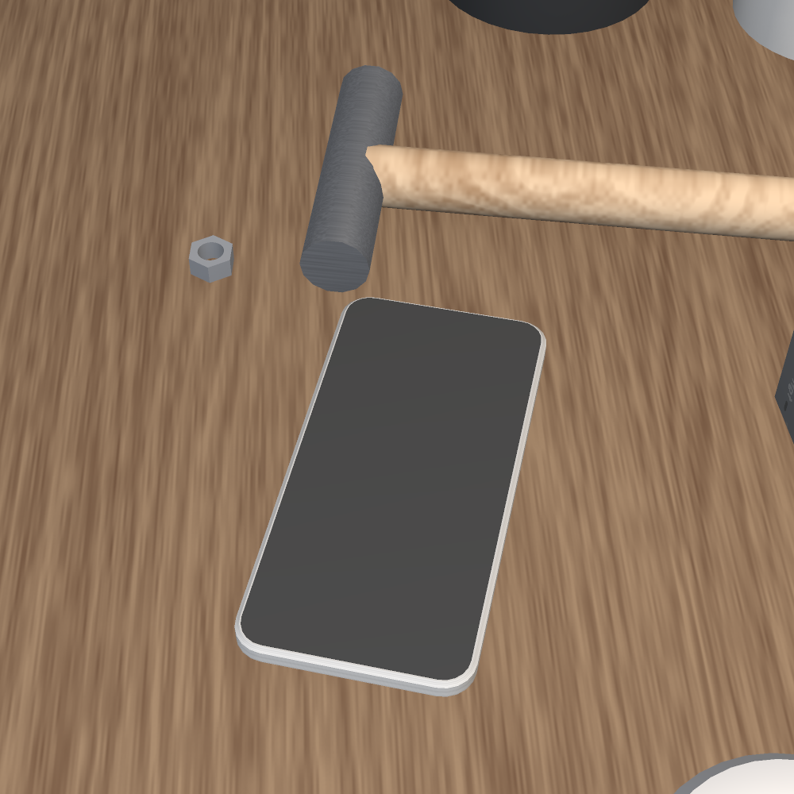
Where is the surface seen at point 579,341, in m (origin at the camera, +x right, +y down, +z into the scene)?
(0.069, -0.021, 0.572)

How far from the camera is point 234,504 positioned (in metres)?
0.520

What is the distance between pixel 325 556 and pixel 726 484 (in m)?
0.143

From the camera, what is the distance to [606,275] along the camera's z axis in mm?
596

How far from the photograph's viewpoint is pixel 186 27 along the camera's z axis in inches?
27.74

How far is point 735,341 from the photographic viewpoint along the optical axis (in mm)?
573

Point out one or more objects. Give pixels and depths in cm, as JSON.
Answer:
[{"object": "phone", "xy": [397, 499], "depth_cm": 51.1}, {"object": "nut", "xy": [209, 252], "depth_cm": 59.9}]

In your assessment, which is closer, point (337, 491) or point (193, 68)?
point (337, 491)

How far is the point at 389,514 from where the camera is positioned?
1.664 feet

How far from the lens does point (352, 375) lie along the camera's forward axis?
0.549m

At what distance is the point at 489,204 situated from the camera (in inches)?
23.73

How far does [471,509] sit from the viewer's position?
20.04 inches

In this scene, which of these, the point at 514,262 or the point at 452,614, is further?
the point at 514,262

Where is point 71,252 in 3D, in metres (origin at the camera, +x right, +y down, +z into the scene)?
(-0.129, -0.058, 0.603)

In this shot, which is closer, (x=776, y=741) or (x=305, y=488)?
(x=776, y=741)

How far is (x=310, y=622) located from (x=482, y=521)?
0.225ft

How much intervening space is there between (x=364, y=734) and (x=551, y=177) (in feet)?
0.798
